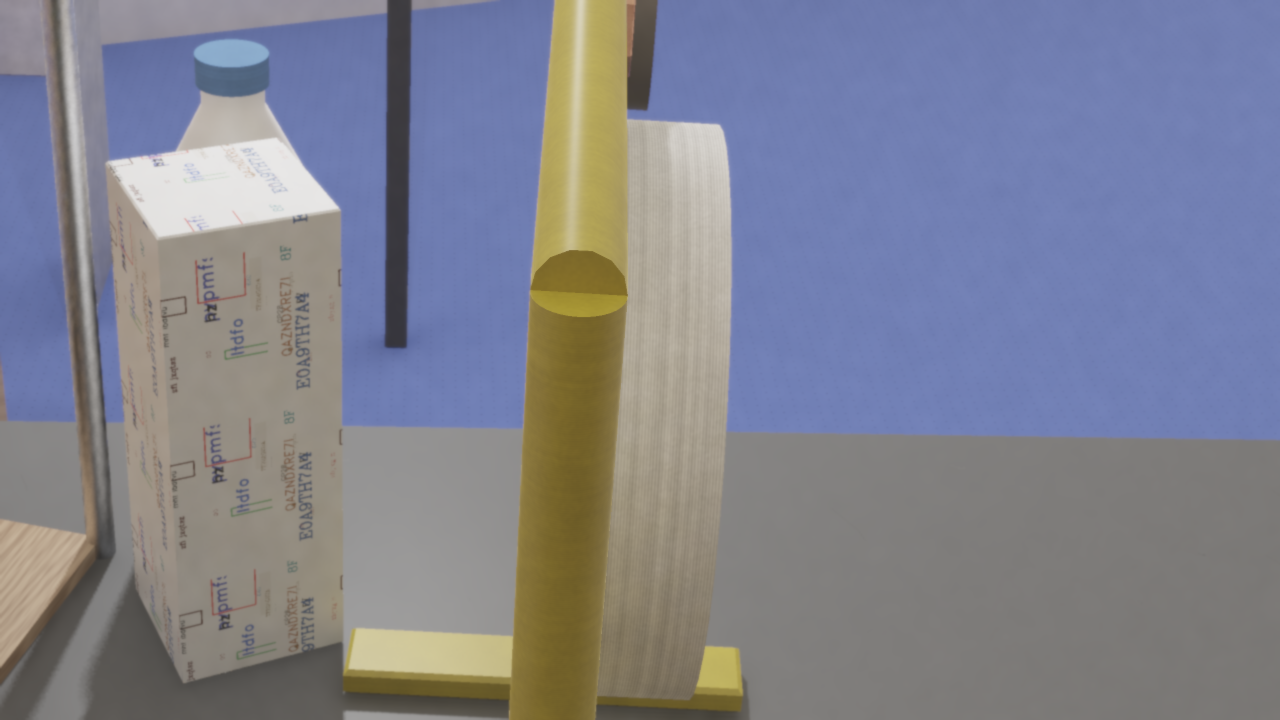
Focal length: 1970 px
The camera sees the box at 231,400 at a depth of 0.73 m.
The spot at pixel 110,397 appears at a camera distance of 2.73 m.
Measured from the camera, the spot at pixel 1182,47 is 4.24 m away.
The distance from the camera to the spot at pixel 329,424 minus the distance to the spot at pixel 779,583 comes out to -0.11 m.
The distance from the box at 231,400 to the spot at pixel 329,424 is 0.04 m.
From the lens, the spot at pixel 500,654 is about 0.80 m away.
